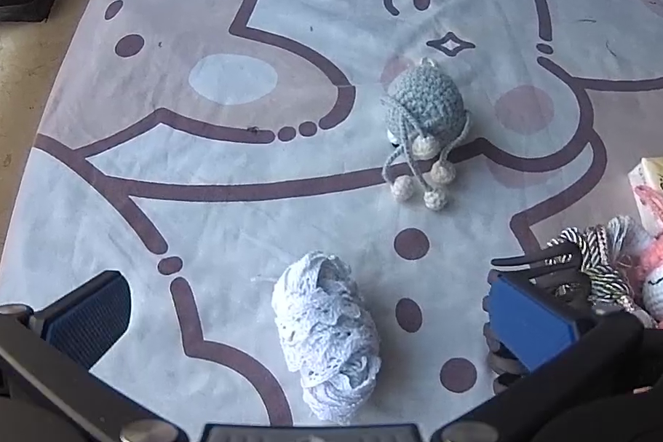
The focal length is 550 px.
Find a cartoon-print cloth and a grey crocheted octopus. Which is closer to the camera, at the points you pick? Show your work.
Cartoon-print cloth: at (211, 139), depth: about 36.3 cm
Grey crocheted octopus: at (426, 113), depth: about 31.8 cm
Depths: 31.8 < 36.3
Closer: grey crocheted octopus
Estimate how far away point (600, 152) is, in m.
0.356
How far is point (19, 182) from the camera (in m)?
0.406
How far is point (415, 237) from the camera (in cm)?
32.3
